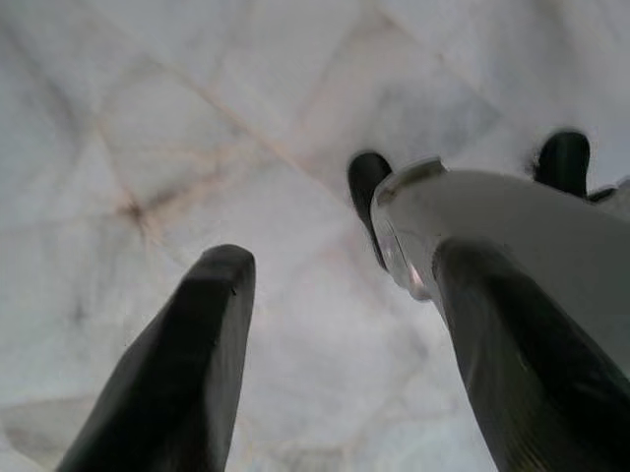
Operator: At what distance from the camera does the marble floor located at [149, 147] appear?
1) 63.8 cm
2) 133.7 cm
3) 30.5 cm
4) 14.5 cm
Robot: 1)
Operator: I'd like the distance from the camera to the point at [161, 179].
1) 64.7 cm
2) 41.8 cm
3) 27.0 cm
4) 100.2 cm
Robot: 1)
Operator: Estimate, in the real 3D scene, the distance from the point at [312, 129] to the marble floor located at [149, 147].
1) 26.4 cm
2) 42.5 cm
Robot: 1)
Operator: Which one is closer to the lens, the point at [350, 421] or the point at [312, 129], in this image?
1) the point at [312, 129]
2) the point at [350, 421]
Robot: 1)
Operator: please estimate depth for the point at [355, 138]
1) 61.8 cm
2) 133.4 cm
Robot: 1)
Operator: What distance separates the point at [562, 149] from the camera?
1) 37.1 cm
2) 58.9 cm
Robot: 2)
